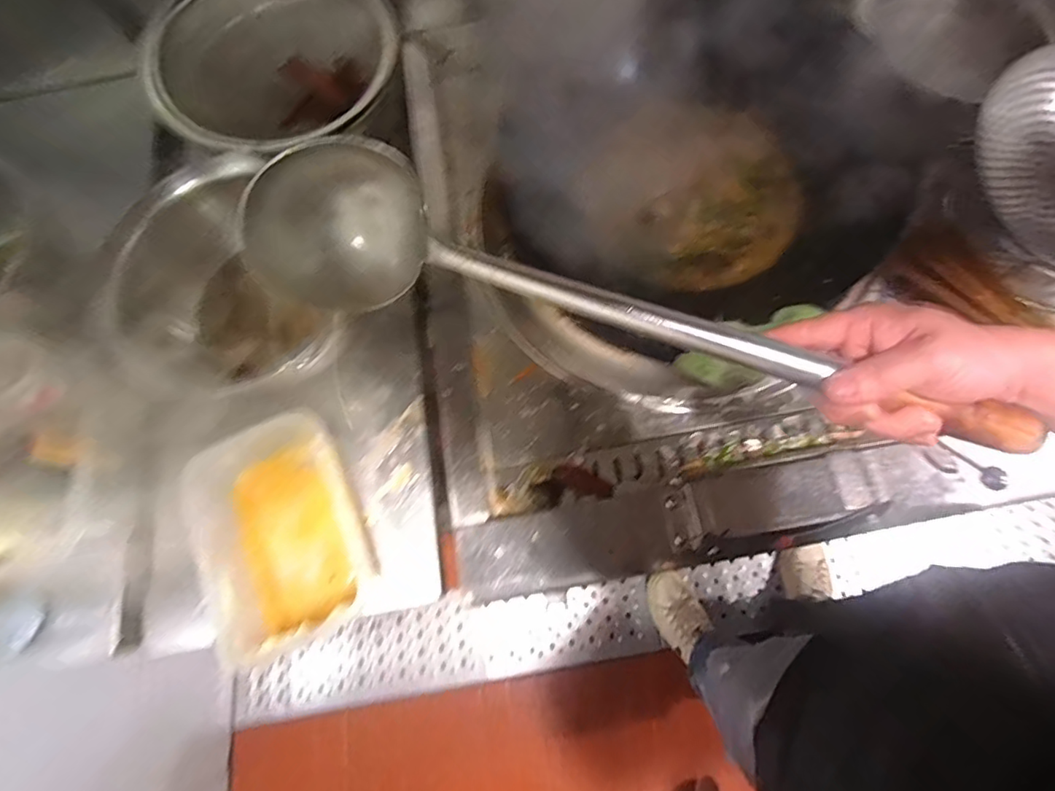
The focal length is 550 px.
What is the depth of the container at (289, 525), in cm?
55.4
